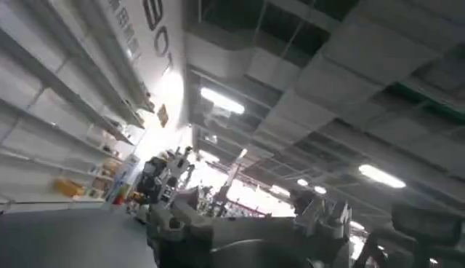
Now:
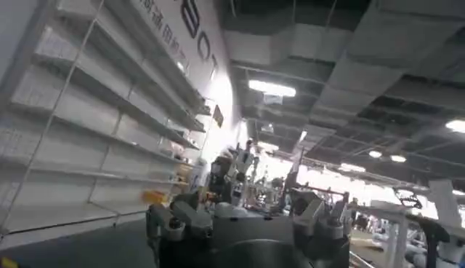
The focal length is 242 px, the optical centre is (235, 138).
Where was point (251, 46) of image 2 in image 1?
[210, 55]
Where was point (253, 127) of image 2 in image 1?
[197, 135]
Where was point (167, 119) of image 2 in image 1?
[102, 105]
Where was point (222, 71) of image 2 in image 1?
[176, 71]
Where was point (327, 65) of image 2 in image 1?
[275, 93]
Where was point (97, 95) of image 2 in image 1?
[16, 58]
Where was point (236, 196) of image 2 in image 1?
[163, 200]
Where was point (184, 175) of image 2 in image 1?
[110, 169]
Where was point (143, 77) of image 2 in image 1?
[81, 54]
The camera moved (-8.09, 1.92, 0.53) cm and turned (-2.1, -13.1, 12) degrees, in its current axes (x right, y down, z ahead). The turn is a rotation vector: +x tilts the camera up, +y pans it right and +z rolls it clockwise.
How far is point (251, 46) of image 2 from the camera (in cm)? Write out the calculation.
Same point in image 1: (210, 55)
Lens distortion: small
With the camera's turn undone = (210, 55) rotated by (2.1, 13.1, -12) degrees = (247, 47)
Disparity in x = 247 - 251 = -4 px, too small to triangulate
Depth by eye ≈ 495.0 cm
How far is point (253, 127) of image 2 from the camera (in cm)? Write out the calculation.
Same point in image 1: (197, 135)
Lens distortion: small
With the camera's turn undone = (197, 135) rotated by (2.1, 13.1, -12) degrees = (252, 128)
Disparity in x = 252 - 253 = -1 px, too small to triangulate
Depth by eye ≈ 893.9 cm
